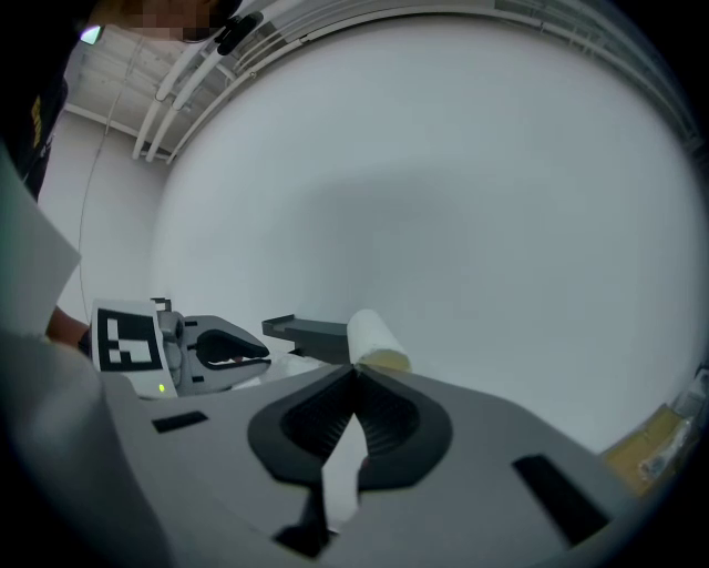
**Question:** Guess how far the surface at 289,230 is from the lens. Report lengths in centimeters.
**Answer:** Approx. 35.1 centimeters.

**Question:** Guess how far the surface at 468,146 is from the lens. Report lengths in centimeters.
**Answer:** Approx. 23.0 centimeters.

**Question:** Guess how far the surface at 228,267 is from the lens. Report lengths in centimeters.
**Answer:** Approx. 42.9 centimeters.

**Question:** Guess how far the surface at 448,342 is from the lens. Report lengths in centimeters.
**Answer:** Approx. 24.0 centimeters.

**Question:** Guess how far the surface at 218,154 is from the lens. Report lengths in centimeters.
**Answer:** Approx. 54.4 centimeters.

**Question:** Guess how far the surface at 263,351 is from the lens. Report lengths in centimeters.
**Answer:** Approx. 19.5 centimeters.

